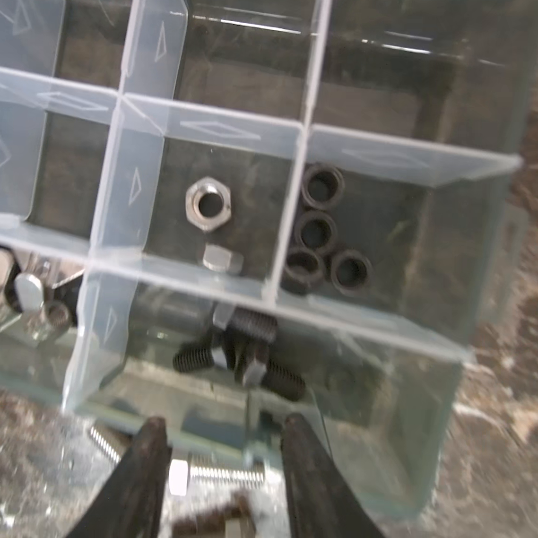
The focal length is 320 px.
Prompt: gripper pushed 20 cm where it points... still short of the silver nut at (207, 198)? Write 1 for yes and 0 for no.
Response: 0

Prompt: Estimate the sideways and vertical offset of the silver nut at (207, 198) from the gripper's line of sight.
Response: left: 1.0 cm, up: 3.4 cm

